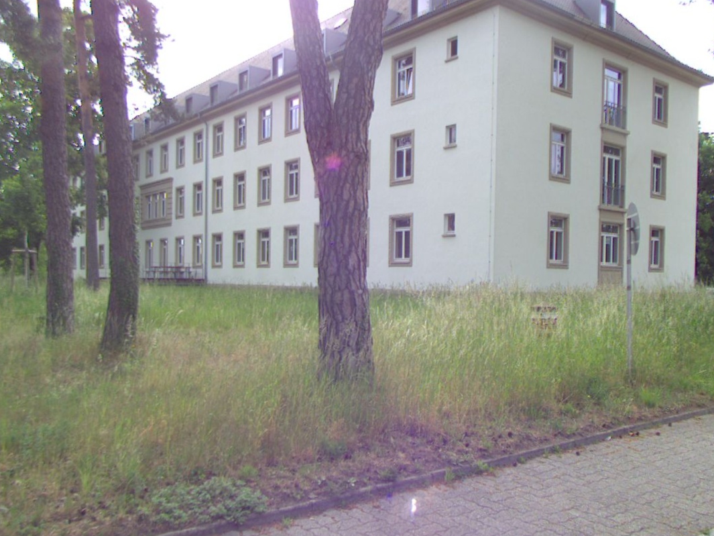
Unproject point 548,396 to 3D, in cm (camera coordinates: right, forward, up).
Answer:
(186, 648, -120)

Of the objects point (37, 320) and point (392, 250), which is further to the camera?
point (392, 250)

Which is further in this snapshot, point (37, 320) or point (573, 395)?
point (37, 320)

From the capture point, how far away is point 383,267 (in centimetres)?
3049

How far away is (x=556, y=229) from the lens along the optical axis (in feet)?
92.7

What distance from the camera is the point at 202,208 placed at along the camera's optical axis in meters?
45.1

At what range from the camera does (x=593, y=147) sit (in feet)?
97.6

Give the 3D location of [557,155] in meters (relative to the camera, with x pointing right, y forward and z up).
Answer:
(8.34, 28.18, 4.48)

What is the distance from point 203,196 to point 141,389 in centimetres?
4086

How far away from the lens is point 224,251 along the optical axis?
4260 centimetres

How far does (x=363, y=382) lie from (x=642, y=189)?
3050cm

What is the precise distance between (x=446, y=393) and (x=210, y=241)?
39.2m

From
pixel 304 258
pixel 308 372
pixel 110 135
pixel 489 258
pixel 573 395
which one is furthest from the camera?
pixel 304 258

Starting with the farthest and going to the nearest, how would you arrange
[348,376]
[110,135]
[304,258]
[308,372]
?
1. [304,258]
2. [110,135]
3. [308,372]
4. [348,376]

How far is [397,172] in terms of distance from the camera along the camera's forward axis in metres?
30.3

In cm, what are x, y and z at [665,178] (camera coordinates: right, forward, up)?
(1542, 3393, 432)

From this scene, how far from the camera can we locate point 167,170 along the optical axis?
1959 inches

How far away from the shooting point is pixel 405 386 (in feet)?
18.6

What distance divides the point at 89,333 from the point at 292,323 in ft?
14.6

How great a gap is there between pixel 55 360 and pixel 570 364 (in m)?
6.30

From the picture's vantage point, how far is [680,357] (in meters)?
8.88

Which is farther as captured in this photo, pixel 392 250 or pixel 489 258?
pixel 392 250

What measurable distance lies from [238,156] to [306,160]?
759 centimetres
